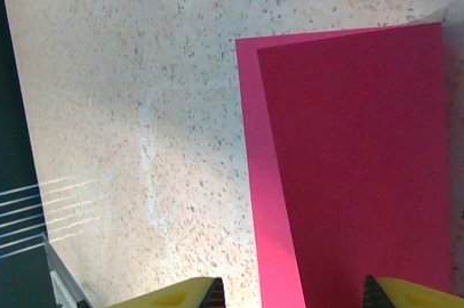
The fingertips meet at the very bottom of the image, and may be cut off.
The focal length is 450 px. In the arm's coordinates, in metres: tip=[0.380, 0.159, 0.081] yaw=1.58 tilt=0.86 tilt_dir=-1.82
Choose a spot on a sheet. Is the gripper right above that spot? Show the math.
Sheet: pixel (365, 197)
Going straight down, the gripper lands at: (341, 272)
Gap right in the picture ≈ -0.002 m
Gap up in the picture ≈ 0.015 m
Picture right, in the arm's axes = (cos(yaw), sin(yaw)) = (cos(1.58), sin(1.58)) = (-0.009, 1.000)
Picture up, in the arm's axes = (-sin(yaw), cos(yaw)) = (-1.000, -0.009)
Move = gap right · picture right + gap up · picture up = -0.002 · (-0.009, 1.000) + 0.015 · (-1.000, -0.009) = (-0.015, -0.002) m
Target = tip + move = (0.380, 0.159) + (-0.015, -0.002) = (0.365, 0.157) m
Length of the move = √((-0.015)² + (-0.002)²) = 0.015 m
Lined up (within 0.02 m)? 0.015 < 0.02, so yes
